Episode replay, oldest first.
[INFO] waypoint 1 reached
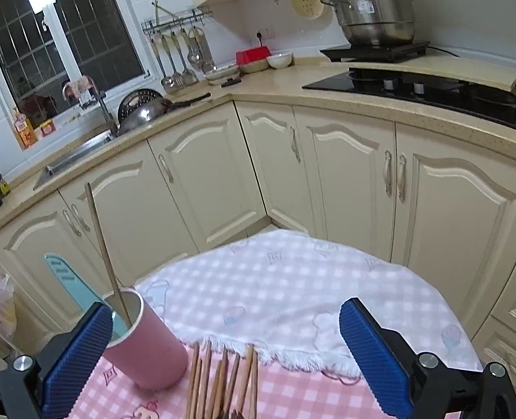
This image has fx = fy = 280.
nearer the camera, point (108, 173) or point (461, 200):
Point (461, 200).
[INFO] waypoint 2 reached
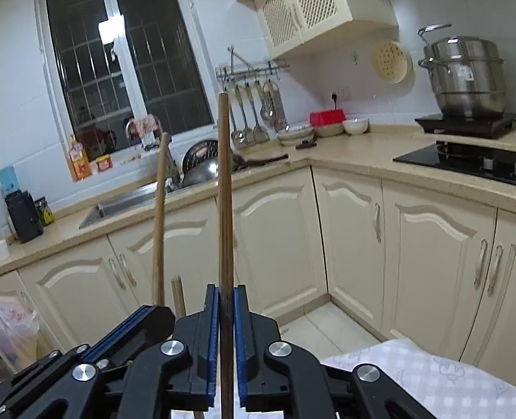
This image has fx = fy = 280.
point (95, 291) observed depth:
947 mm.
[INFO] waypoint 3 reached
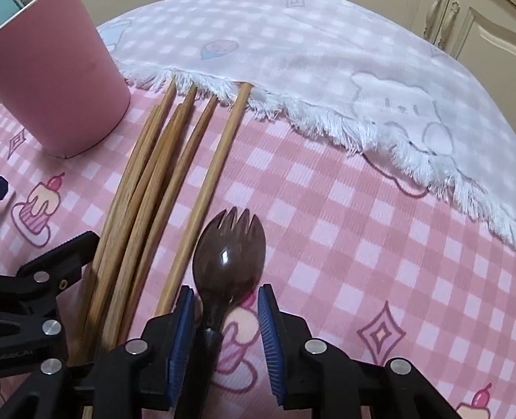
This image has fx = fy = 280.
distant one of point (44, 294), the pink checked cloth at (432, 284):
The pink checked cloth at (432, 284).
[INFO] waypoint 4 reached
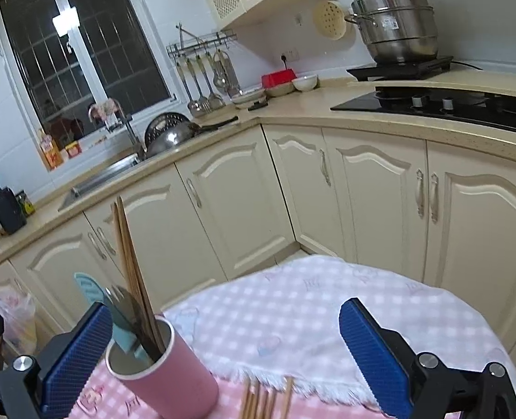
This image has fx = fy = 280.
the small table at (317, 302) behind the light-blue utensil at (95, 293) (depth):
104 mm.
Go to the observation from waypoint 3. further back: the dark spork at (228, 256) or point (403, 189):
Point (403, 189).
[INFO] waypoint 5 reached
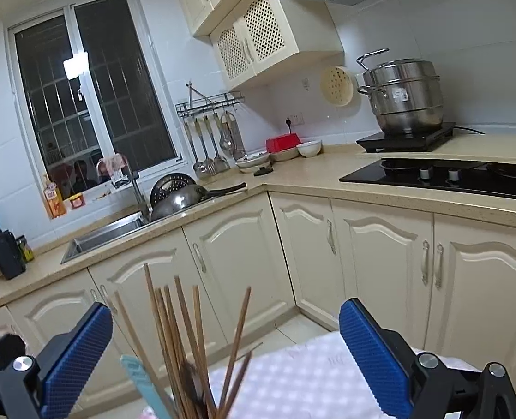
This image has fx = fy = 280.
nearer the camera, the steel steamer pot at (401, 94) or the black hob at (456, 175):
The black hob.
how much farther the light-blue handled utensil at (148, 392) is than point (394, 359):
162 mm.
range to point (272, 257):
1399 mm.
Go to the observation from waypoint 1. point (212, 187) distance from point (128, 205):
409 mm.
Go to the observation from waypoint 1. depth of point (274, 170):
1284 mm.
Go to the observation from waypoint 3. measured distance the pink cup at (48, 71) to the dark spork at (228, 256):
140 mm.
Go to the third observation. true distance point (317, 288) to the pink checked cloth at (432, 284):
64 mm.
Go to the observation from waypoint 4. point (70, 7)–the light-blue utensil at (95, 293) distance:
1897 mm.
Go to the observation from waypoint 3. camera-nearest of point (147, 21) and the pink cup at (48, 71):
The pink cup at (48, 71).
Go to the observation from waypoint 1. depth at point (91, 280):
1151 mm.
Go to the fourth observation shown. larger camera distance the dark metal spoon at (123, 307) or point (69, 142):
Point (69, 142).
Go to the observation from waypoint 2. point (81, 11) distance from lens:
1170 mm.
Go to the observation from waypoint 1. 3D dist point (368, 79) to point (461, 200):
499 mm.
